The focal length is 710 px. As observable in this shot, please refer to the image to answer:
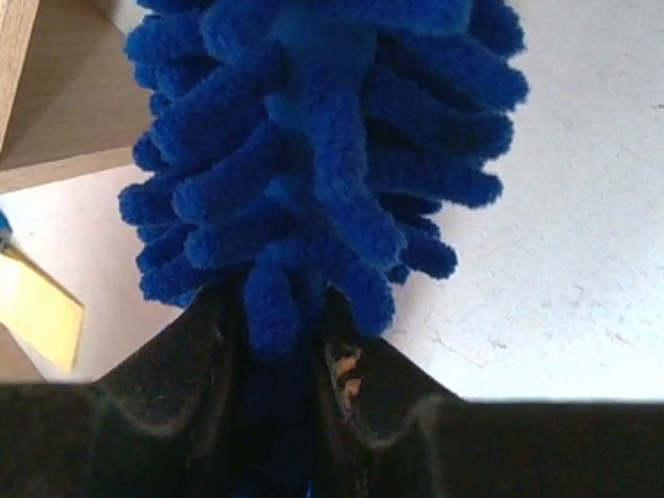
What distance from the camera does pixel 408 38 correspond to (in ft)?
0.329

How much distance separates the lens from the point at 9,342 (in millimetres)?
474

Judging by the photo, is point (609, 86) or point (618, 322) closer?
point (609, 86)

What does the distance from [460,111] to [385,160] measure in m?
0.014

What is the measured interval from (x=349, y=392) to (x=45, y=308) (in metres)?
0.396

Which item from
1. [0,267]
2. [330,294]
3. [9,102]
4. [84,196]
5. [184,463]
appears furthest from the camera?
[0,267]

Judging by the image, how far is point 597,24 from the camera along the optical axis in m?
0.218

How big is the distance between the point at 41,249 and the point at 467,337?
0.280 meters

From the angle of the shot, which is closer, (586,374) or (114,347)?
(586,374)

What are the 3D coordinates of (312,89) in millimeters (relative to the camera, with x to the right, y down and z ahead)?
(-3, -22, 96)

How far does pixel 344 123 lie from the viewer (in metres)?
0.094

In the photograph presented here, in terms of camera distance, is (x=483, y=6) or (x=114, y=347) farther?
(x=114, y=347)

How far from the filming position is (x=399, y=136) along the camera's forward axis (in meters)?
0.109

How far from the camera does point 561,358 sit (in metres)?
0.257

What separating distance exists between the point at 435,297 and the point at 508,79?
0.180 meters

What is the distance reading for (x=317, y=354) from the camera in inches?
3.93

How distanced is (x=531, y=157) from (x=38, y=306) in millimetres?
327

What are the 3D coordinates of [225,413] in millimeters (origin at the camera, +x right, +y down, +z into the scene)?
(-14, 21, 89)

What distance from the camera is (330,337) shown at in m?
0.103

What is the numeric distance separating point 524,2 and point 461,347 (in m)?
0.129

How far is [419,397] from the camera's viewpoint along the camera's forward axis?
0.267 feet

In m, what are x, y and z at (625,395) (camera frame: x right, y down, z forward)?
(0.099, 0.049, 0.248)

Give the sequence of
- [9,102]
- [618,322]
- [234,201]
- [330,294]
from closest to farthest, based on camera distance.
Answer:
[234,201] < [330,294] < [9,102] < [618,322]
